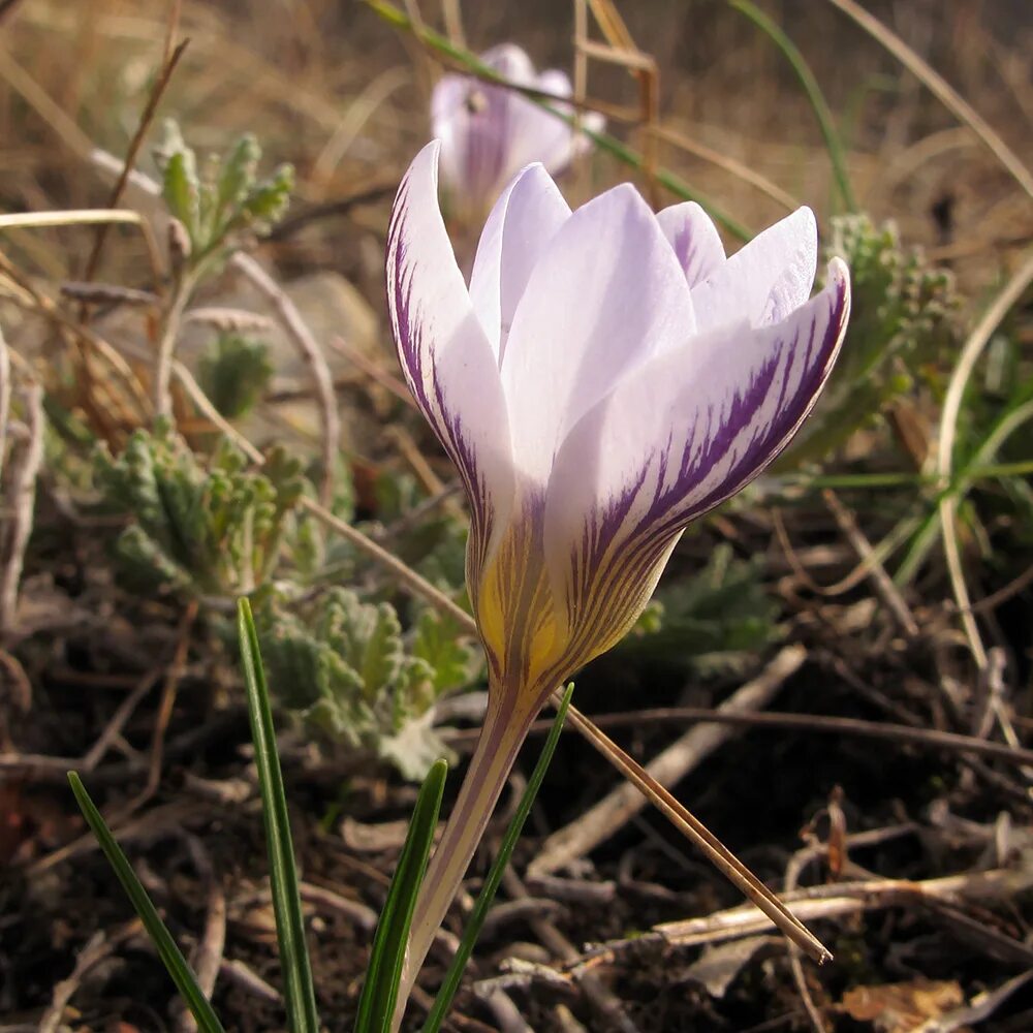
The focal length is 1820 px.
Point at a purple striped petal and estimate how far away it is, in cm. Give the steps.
Pixel: (448, 352)
Opposite edges: (414, 160), (473, 591)
Size in the image = √((473 - 414)² + (591 - 160)²) = 435 px
True size ≈ 3.1 cm
Depth = focal length × true size / size in the image = 1820 × 3.1 / 435 = 13.0 cm
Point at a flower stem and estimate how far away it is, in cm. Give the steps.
Pixel: (464, 826)
Opposite edges: (393, 1028), (517, 696)
Size in the image = √((517 - 393)² + (1028 - 696)²) = 354 px
True size ≈ 2.7 cm
Depth = focal length × true size / size in the image = 1820 × 2.7 / 354 = 13.9 cm
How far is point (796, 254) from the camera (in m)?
0.132
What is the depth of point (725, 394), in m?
0.123
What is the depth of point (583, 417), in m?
0.126
